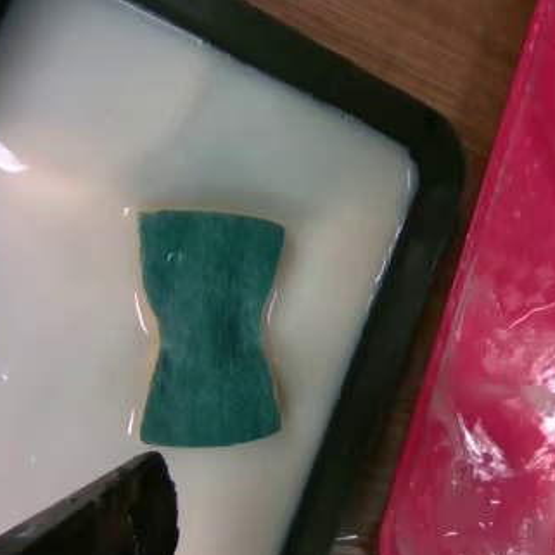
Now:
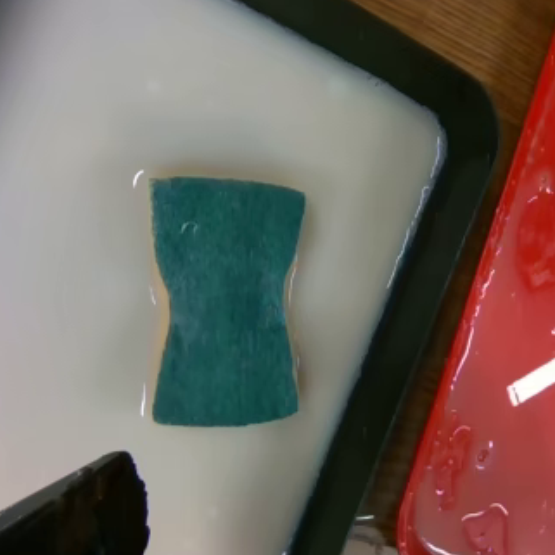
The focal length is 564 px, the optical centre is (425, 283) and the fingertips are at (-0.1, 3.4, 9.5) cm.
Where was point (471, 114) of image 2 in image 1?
[438, 145]
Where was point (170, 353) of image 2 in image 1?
[159, 376]
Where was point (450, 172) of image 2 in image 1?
[421, 200]
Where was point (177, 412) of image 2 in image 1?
[164, 432]
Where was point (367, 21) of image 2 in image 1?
[337, 63]
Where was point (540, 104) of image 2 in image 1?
[505, 136]
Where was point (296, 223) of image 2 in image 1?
[275, 254]
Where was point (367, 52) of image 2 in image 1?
[339, 91]
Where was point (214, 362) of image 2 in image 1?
[198, 385]
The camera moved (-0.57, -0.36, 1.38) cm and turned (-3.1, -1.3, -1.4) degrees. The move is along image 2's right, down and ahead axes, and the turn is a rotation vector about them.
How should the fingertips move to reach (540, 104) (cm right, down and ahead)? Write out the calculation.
Same point in image 1: (505, 136)
Lens distortion: small
With the camera's turn undone = (505, 136) rotated by (3.1, 1.3, 1.4) degrees = (523, 105)
Disparity in x = 523 - 540 = -17 px
Pixels from centre = 523 - 425 = 98 px
Depth = (focal length * move right - pixels from centre * move ahead) / disparity = (564 * (-0.57) - 98 * 1.38) / (-17) = (-321.48 - 135.24) / (-17) = -456.72 / (-17) = 26.9 cm
Right of the camera = (x - centre x) * depth / focal length = (540 - 425) * 26.9 / 564 = 5.5 cm
Down from the camera = (y - centre y) * depth / focal length = (104 - 283) * 26.9 / 564 = -8.5 cm
Offset = (right, down, depth) - fingertips = (5.5, -8.5, 26.9) - (-0.1, 3.4, 9.5) = (5.6, -11.9, 17.4) cm
Is that point where the fingertips would close? no
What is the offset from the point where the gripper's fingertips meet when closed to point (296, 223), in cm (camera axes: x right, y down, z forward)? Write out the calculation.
Same point in image 1: (275, 254)
Lens distortion: small
With the camera's turn undone = (275, 254) rotated by (3.1, 1.3, 1.4) degrees = (289, 220)
Disparity in x = 289 - 296 = -7 px, too small to triangulate
Estimated depth: about 21.3 cm
Right of the camera = (x - centre x) * depth / focal length = (296 - 425) * 21.3 / 564 = -4.9 cm
Down from the camera = (y - centre y) * depth / focal length = (223 - 283) * 21.3 / 564 = -2.3 cm
Offset = (right, down, depth) - fingertips = (-4.9, -2.3, 21.3) - (-0.1, 3.4, 9.5) = (-4.8, -5.7, 11.8) cm
Is that point where the fingertips would close? no
